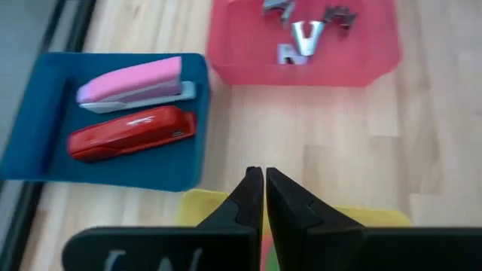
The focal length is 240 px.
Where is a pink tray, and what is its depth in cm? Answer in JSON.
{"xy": [355, 56], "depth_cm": 38.3}
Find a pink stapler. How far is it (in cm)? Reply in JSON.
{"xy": [143, 85], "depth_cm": 32.6}
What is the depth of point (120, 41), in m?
0.428
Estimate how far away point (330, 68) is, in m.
0.322
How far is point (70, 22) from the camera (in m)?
0.437
